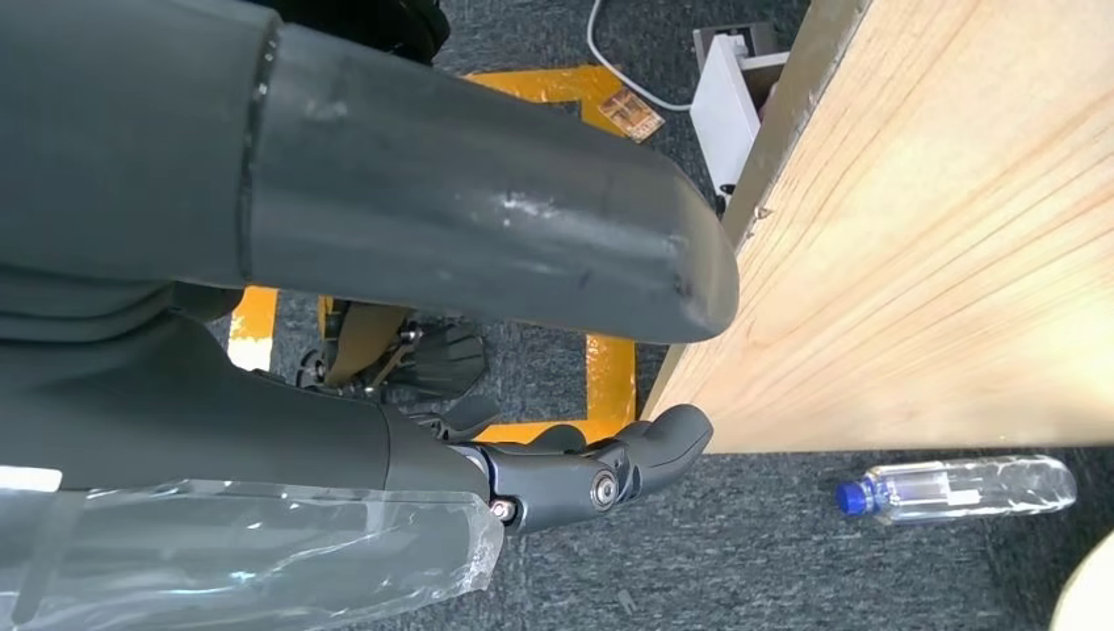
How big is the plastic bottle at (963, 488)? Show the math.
Physical size ≈ 22.3 cm
Edge pixels: (836, 498), (1074, 481)
Size in the image = sqrt((1074 - 836)^2 + (498 - 481)^2) = 239 px
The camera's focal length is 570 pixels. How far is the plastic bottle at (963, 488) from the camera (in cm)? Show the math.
Distance = focal length * physical size / size in the image = 570 * 22.3 / 239 = 53.2 cm
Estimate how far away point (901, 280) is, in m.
0.150
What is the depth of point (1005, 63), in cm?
7.7
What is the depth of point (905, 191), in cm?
10.7
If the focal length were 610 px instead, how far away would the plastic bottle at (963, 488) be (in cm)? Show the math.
Distance = focal length * physical size / size in the image = 610 * 22.3 / 239 = 56.9 cm
